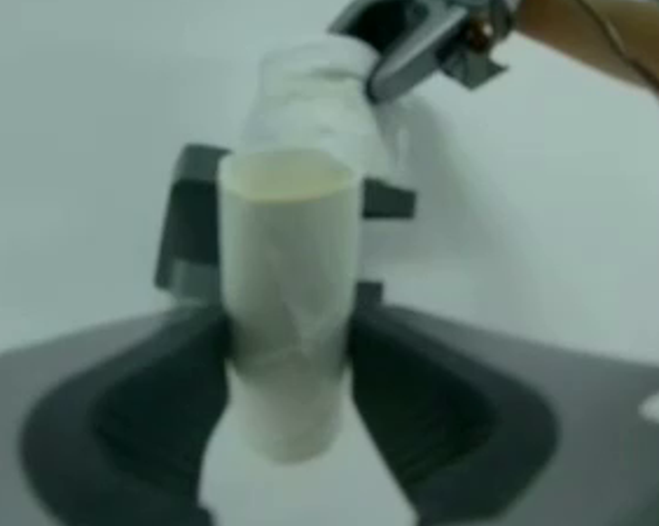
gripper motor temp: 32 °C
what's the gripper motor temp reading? 32 °C
What's the depth of the point at <290, 270> in this frame (millimeters)? Use a full sentence. Looking through the camera, the point at <290, 270> is about 85 mm away.
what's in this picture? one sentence A blurry close-up of a whitish cylinder between dark gripper jaws, with a translucent object behind it against a pale background.
Guess how far pixel <496, 230> is from the lens. Give it in millimeters. Use a full sentence. The depth of pixel <496, 230> is 449 mm.
Roughly how much farther back than pixel <96, 213> is pixel <608, 157> (millimeters)? Use a full sentence. Seen from the camera, pixel <608, 157> lies further off than pixel <96, 213> by about 428 mm.
how far between the point at <290, 270> and pixel <251, 279>
Give it in millimeters. Use a full sentence. The distance of the point at <290, 270> from pixel <251, 279> is about 11 mm.
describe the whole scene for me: A whitish open-topped cylinder stands upright between two dark gripper jaws. Behind it is a translucent white object, with a black and grey mechanical part touching it from the upper right. The background is a plain pale surface and the image is blurry.
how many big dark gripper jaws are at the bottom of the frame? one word Two
